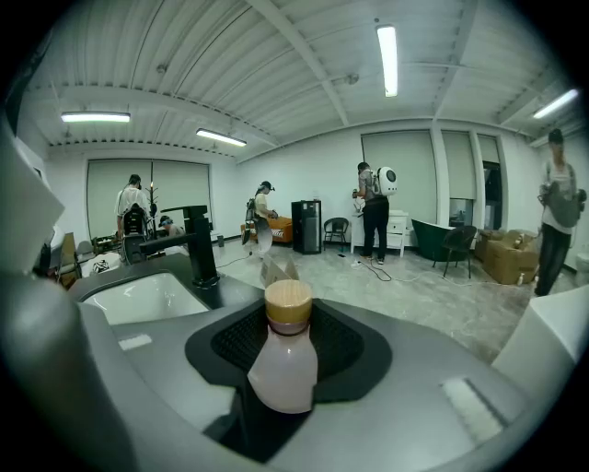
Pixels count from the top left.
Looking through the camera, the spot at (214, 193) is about 3.97 m away.
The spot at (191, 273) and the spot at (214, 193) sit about 4.45 m from each other.
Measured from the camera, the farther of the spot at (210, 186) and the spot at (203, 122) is the spot at (210, 186).
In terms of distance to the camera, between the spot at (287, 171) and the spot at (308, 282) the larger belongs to the spot at (287, 171).
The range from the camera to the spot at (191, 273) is 0.35 m.
